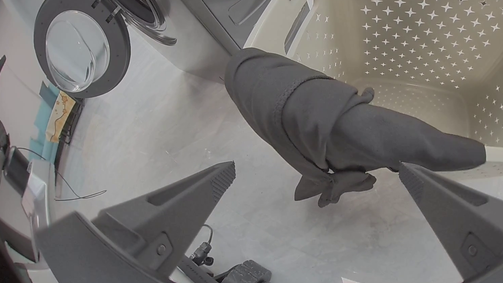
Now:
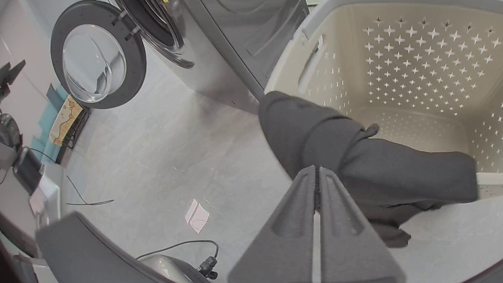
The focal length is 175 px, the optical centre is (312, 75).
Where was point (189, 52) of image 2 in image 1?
[171, 28]
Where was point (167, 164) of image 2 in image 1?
[159, 148]
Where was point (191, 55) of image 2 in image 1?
[173, 32]
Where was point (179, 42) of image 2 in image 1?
[160, 17]
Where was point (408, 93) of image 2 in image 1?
[407, 63]
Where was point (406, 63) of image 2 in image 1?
[407, 29]
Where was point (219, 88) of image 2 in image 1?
[207, 66]
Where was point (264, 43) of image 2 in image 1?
[250, 11]
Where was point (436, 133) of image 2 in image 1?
[435, 107]
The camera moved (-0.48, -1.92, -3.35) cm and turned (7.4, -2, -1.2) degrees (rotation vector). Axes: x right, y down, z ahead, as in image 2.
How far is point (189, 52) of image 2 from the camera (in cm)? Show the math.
Same point in image 1: (171, 28)
Lens distortion: too large to triangulate
Depth by eye ~ 40.4 cm
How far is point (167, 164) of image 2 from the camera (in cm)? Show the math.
Same point in image 1: (159, 148)
Lens distortion: too large to triangulate
Depth by eye ~ 56.3 cm
